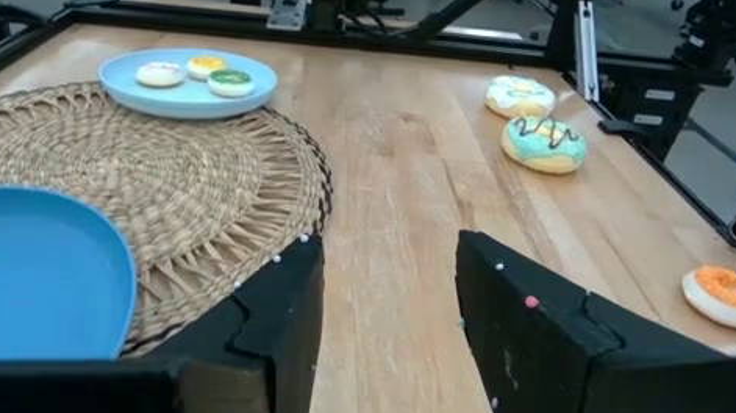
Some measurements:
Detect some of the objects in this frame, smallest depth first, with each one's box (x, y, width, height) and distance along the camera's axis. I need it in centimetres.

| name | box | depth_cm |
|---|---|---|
| small decorated cookie | [502, 117, 86, 57] | 48.5 |
| blue plate | [100, 48, 177, 71] | 52.7 |
| small decorated cookie | [208, 69, 47, 28] | 54.0 |
| small decorated cookie | [136, 63, 47, 25] | 54.0 |
| green frosted donut | [209, 69, 43, 15] | 55.2 |
| small decorated cookie | [188, 55, 39, 25] | 56.5 |
| small decorated cookie | [484, 75, 72, 42] | 59.0 |

